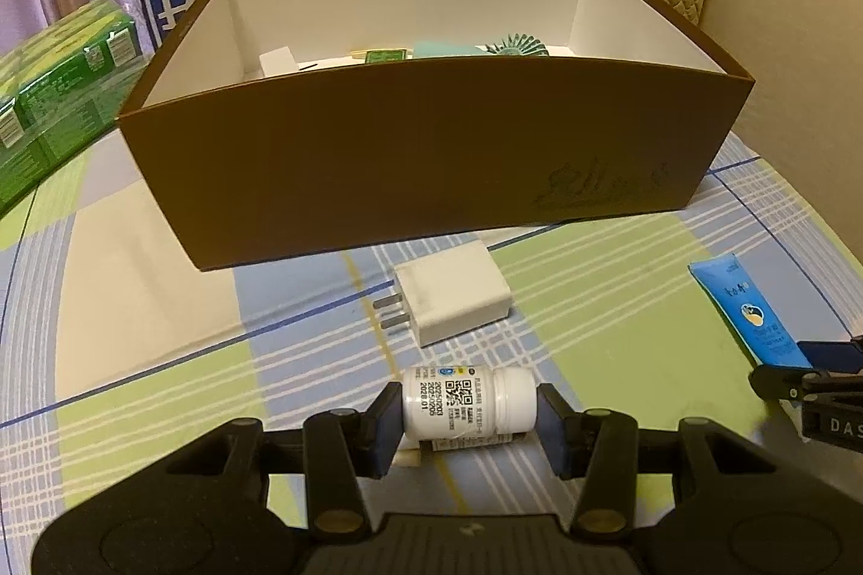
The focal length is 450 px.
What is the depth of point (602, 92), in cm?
20.2
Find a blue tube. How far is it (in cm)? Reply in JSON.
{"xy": [722, 276], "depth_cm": 26.5}
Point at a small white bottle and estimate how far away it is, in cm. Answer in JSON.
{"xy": [460, 401], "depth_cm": 14.4}
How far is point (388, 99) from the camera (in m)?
0.182
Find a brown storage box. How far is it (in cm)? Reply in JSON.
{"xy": [339, 157], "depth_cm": 20.2}
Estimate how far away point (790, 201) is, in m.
0.330
